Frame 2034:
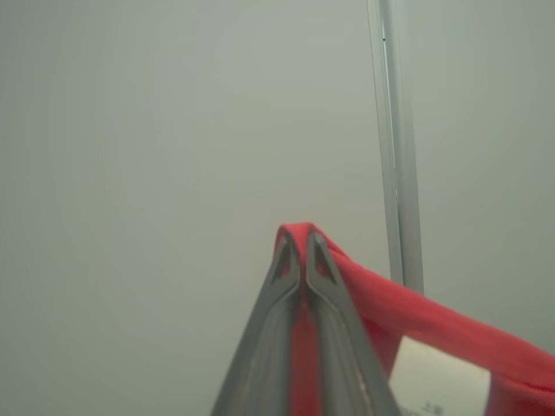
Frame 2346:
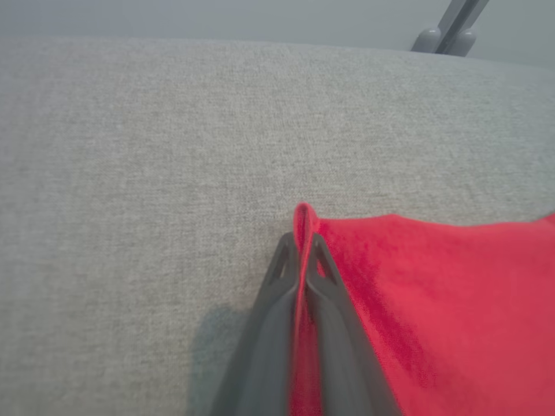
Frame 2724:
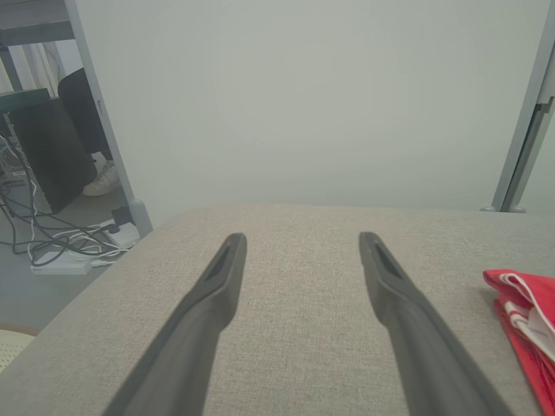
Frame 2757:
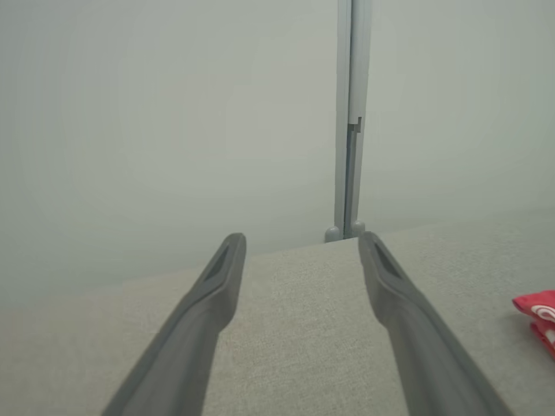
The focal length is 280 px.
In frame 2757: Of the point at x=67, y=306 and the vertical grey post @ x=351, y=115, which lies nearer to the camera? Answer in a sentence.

Between the vertical grey post @ x=351, y=115 and the point at x=67, y=306, the nearer to the camera turns out to be the point at x=67, y=306.

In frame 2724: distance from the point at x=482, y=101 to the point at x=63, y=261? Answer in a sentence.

The distance separating the point at x=482, y=101 and the point at x=63, y=261 is roughly 1454 mm.

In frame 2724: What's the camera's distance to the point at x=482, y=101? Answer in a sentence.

The distance between the lens and the point at x=482, y=101 is 572 mm.

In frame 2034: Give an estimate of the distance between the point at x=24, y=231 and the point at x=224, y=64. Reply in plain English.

Straight-line distance, the point at x=24, y=231 to the point at x=224, y=64: 386 mm.

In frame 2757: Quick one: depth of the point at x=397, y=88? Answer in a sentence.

From where the picture was taken, the point at x=397, y=88 is about 629 mm away.

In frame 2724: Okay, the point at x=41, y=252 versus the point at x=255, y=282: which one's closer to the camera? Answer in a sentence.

Looking at the point at x=41, y=252 and the point at x=255, y=282, what sits nearer the lens is the point at x=255, y=282.

